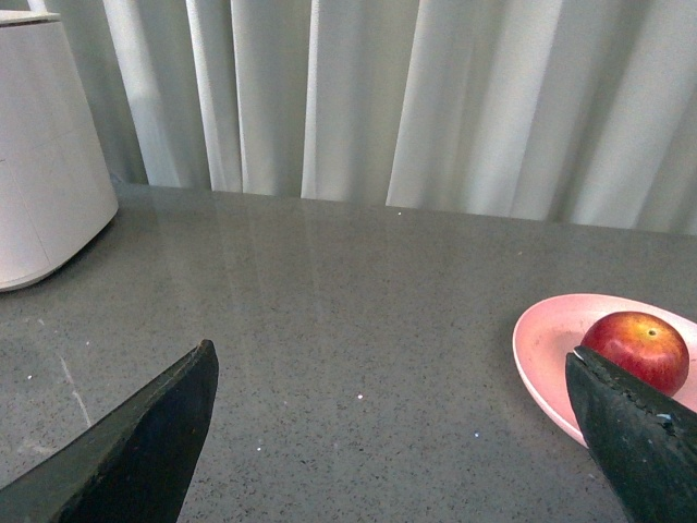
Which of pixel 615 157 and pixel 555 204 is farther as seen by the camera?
pixel 555 204

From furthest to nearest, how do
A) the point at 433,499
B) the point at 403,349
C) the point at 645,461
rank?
1. the point at 403,349
2. the point at 433,499
3. the point at 645,461

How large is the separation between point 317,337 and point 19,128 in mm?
404

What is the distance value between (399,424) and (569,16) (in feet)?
1.778

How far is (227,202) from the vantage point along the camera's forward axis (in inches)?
30.71

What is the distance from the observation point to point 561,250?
24.66 inches

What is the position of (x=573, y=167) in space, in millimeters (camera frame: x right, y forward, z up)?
(353, 676, 158)

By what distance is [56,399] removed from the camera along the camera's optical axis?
0.392m

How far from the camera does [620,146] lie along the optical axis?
62.6cm

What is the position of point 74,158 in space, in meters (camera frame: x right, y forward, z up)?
(-0.359, 0.566, 0.144)

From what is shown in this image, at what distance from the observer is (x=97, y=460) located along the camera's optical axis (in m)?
0.064

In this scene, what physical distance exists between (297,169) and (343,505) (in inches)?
22.81

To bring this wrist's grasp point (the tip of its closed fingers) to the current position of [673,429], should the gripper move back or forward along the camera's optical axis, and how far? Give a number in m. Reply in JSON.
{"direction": "back", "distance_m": 0.031}

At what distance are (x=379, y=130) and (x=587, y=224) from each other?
372mm

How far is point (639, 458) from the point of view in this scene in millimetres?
77

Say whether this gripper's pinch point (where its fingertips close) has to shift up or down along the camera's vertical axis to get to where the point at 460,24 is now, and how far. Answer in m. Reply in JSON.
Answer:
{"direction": "up", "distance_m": 0.347}

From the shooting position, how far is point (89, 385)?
0.406m

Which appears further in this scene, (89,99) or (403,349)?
(89,99)

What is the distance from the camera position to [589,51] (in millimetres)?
567

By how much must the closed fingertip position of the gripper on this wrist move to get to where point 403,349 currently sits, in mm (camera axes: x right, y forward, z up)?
(48, 346, -62)

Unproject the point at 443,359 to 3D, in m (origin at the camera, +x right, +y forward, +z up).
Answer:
(0.096, 0.435, -0.091)

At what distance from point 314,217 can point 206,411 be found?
64.4 cm

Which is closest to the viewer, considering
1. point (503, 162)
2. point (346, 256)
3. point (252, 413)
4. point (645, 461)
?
point (645, 461)

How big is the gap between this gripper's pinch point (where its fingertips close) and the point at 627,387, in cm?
4.8

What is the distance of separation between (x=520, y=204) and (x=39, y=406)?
680 millimetres

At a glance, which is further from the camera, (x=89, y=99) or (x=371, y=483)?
(x=89, y=99)

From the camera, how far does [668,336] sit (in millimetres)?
358
